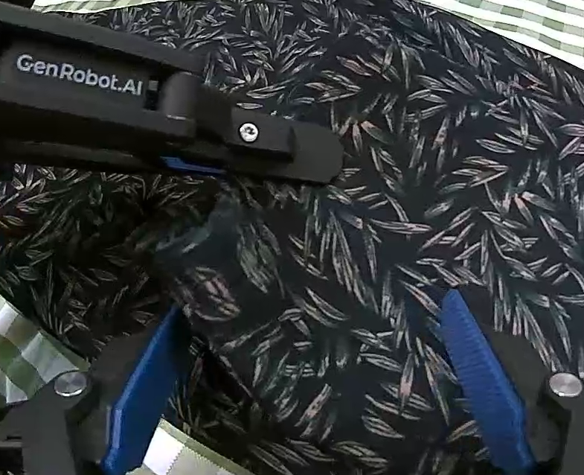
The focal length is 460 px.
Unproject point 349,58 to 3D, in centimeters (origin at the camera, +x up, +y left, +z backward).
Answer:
(9.1, -2.9, -22.0)

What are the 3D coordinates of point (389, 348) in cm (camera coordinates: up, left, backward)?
(-3.4, -2.9, -13.5)

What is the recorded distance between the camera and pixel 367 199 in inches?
6.61

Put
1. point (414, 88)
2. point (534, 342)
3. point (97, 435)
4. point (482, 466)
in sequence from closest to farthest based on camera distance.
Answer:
point (97, 435)
point (482, 466)
point (534, 342)
point (414, 88)

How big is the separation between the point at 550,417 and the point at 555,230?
0.329 feet

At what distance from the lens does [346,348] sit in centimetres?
13.6

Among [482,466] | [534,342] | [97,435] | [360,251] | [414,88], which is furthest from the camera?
[414,88]

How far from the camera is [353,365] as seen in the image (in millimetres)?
133

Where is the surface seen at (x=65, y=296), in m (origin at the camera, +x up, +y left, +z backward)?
(-0.024, 0.083, -0.153)

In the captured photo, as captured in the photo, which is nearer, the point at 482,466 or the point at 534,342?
the point at 482,466

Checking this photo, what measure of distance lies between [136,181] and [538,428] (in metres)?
0.168

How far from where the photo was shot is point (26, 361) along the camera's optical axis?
0.557 feet

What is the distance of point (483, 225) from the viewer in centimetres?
15.6

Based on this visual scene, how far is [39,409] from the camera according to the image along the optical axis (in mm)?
71

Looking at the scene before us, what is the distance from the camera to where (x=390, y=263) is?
0.152 meters

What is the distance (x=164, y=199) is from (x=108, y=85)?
11.0 cm

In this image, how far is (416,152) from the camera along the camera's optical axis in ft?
0.580

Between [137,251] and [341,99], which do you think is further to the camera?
[341,99]

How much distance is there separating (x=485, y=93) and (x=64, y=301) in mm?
195

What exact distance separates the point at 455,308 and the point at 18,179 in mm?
203

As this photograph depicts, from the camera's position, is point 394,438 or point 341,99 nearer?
point 394,438

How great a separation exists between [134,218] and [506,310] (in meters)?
0.142

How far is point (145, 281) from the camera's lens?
15.6cm
